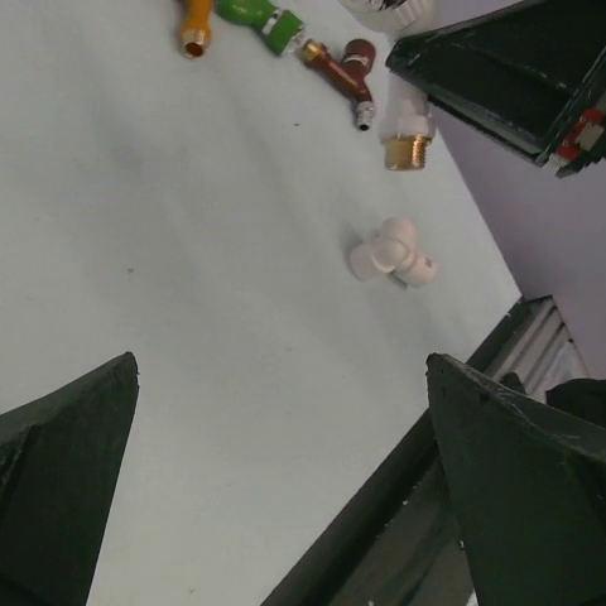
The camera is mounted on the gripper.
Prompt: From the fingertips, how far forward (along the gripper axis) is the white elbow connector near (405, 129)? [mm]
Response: 133

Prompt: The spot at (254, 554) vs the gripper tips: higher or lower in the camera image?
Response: lower

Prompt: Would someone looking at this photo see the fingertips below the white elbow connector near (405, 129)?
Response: yes

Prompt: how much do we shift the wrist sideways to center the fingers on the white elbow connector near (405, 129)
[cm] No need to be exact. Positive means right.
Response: 6

